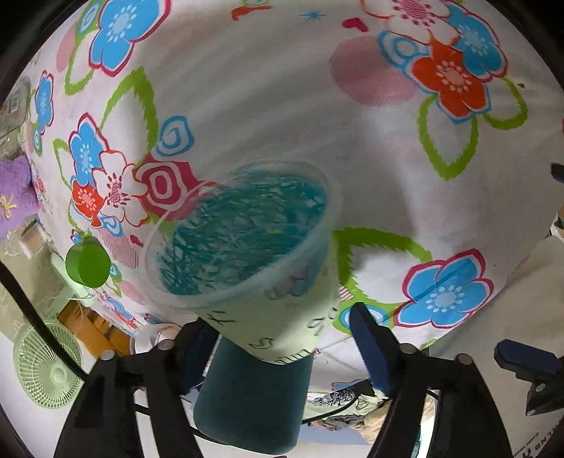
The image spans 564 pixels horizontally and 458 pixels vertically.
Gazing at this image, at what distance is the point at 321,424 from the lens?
3.435 ft

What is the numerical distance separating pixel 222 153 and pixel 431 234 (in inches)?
4.61

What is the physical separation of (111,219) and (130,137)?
0.296 ft

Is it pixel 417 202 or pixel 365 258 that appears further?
pixel 365 258

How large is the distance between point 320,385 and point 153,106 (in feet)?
1.224

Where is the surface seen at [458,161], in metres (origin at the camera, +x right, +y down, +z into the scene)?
(0.081, -0.040, 0.071)

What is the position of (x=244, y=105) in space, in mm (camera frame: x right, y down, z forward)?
(-17, -62, 80)

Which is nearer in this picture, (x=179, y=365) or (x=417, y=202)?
(x=179, y=365)

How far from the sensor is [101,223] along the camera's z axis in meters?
0.157

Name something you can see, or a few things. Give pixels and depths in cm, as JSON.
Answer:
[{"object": "table", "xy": [246, 88], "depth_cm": 7.4}]

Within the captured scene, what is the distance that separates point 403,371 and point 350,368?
0.188 meters

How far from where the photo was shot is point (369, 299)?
0.139 metres

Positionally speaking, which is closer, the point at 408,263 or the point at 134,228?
the point at 408,263

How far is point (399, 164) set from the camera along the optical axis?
3.23 inches

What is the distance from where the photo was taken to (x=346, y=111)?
0.242ft

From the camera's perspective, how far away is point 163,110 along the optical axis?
85mm

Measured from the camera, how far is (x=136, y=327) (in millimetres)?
333

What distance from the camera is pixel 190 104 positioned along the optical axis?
82mm
